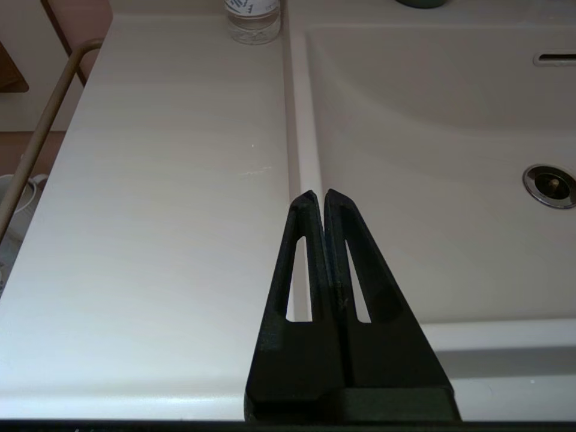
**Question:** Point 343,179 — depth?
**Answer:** That's 15.2 inches.

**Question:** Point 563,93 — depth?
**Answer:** That's 18.2 inches.

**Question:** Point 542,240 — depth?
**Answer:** That's 16.0 inches.

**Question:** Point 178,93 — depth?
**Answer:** That's 15.9 inches.

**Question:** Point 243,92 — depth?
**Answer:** That's 16.4 inches.

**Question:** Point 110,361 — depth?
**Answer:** That's 9.4 inches.

